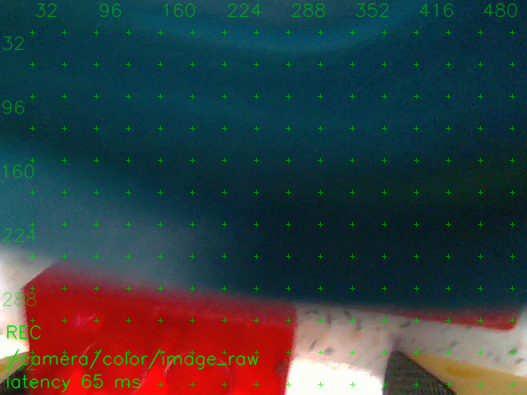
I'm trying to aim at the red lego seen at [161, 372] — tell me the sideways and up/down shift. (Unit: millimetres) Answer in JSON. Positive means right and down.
{"right_mm": -11, "down_mm": -14}
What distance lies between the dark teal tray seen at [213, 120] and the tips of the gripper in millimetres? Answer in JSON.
{"result_mm": 55}
